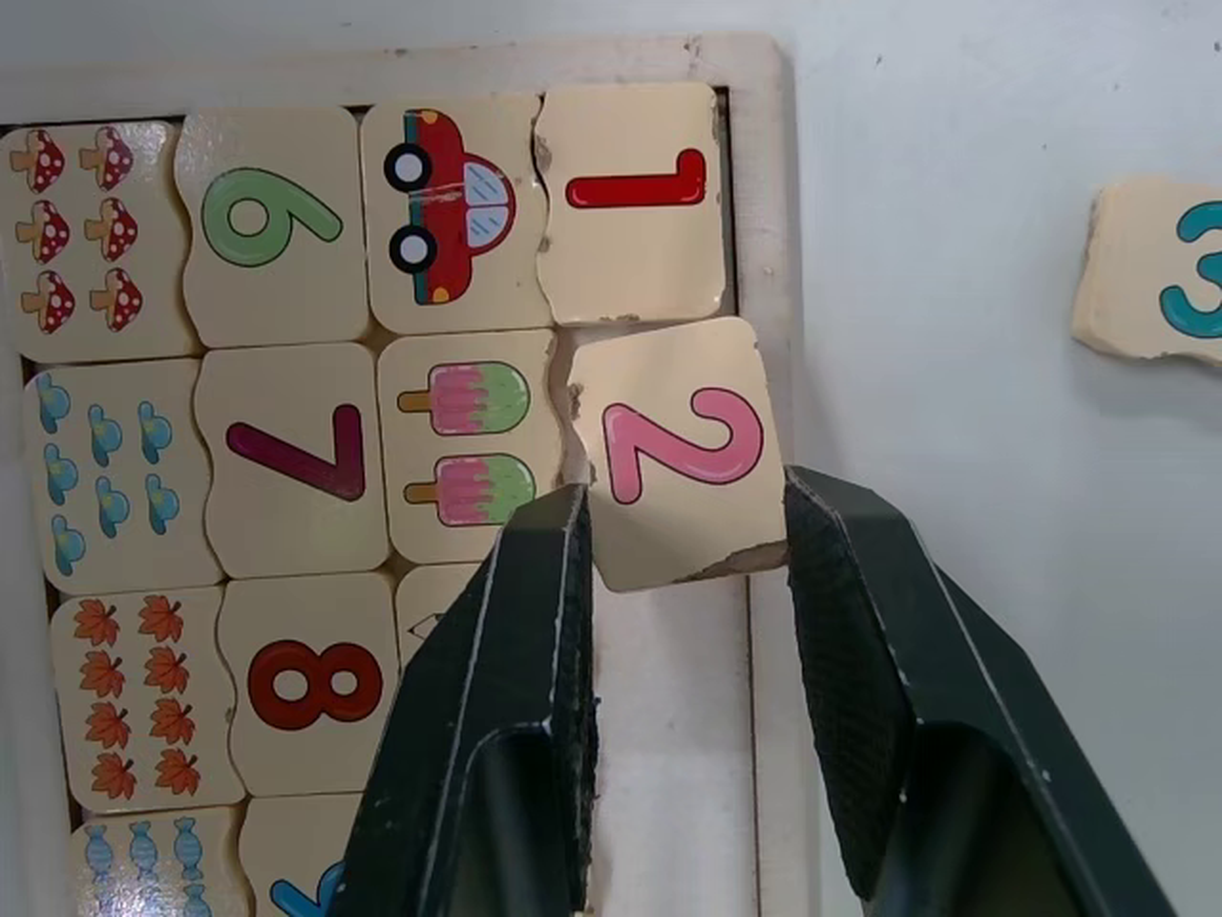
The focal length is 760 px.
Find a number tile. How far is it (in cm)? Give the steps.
Location: (669, 405)
Edge pixels: (658, 330), (698, 577)
Size in pixels = sqrt((698 - 658)**2 + (577 - 330)**2) = 250 px
Real size ~ 3.4 cm
Distance from the camera = focal length * real size / size in pixels = 760 * 3.4 / 250 = 10.3 cm
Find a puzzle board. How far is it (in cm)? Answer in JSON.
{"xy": [302, 449], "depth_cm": 11.8}
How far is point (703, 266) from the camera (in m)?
0.115
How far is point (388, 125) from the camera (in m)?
0.115
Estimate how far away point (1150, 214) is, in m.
0.118
